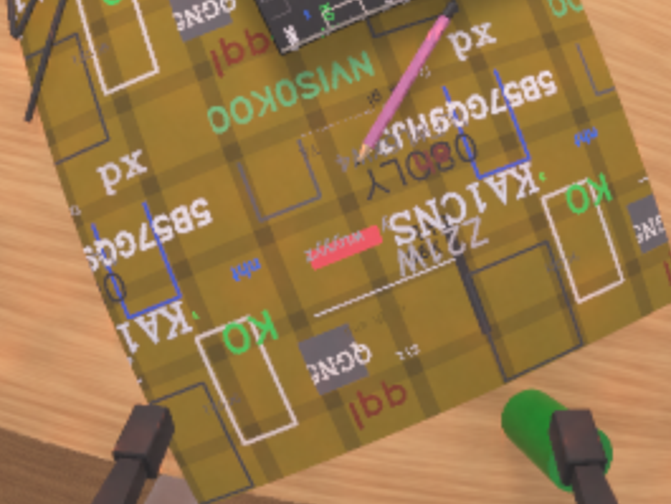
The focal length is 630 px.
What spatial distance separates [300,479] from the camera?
0.403 m

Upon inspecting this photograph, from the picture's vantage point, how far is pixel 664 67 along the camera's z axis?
15.92 inches

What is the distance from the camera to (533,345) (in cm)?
40.7

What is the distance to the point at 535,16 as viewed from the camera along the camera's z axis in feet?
1.305

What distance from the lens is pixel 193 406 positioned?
0.397 m

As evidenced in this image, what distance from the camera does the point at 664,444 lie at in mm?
417

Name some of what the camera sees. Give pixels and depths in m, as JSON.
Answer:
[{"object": "cylinder", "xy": [533, 431], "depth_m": 0.352}, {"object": "pencil", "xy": [406, 82], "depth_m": 0.388}]

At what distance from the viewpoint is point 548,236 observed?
1.327 ft
